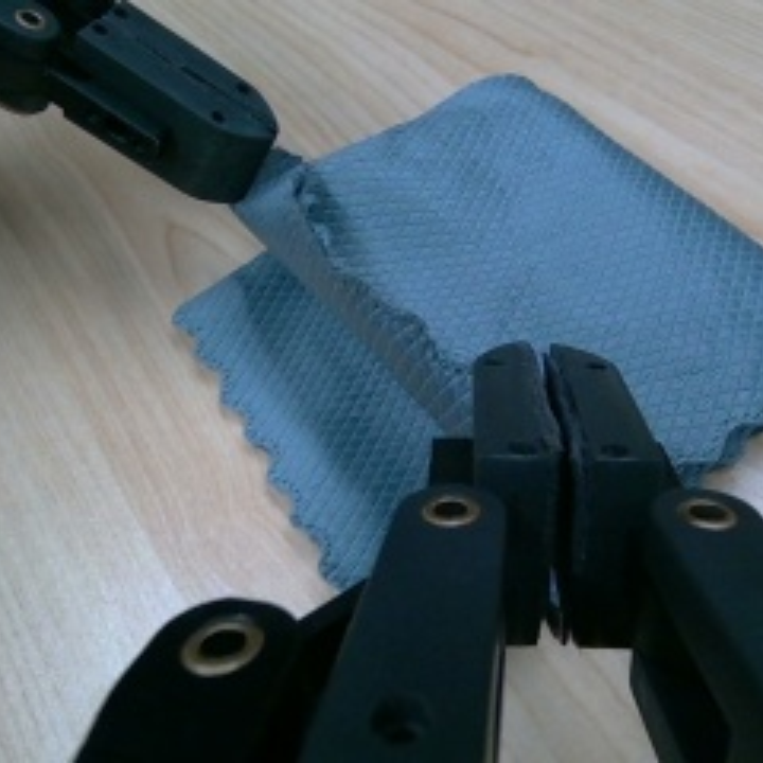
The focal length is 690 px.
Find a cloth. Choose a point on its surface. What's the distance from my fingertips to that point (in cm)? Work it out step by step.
Where the fingertips would meet: at (536, 421), depth ~ 11.2 cm
Cloth: at (481, 230), depth ~ 16.9 cm
Ahead = object depth - fingertip depth = 16.9 - 11.2 = 5.7 cm
Right of the fingertips ~ -0.9 cm
Down from the fingertips ~ -4.3 cm
Total distance = sqrt(ahead**2 + right**2 + down**2) = sqrt(5.7**2 + (-0.9)**2 + (-4.3)**2) = 7.2 cm
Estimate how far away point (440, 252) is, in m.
0.166
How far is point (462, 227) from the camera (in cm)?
17.1
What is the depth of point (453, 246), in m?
0.167
